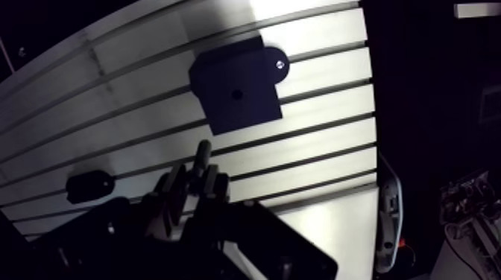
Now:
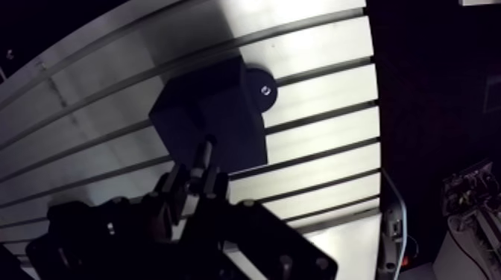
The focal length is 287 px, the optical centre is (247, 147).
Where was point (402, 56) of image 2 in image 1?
[400, 65]
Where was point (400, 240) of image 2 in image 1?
[397, 215]
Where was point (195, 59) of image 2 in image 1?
[223, 37]
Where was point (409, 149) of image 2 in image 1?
[407, 157]
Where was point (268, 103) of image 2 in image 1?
[281, 75]
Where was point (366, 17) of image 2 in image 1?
[361, 9]
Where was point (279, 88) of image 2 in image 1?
[290, 64]
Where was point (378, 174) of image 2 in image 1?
[375, 148]
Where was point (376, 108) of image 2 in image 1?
[371, 85]
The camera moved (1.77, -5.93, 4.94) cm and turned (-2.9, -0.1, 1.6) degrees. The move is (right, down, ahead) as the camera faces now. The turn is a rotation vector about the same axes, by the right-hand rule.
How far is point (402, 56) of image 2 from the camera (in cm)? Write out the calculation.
In image 1: (400, 65)
Lens distortion: too large to triangulate
Estimated depth ≈ 119.0 cm
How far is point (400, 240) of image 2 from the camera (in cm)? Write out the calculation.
In image 1: (397, 215)
Lens distortion: too large to triangulate
Estimated depth ≈ 38.9 cm
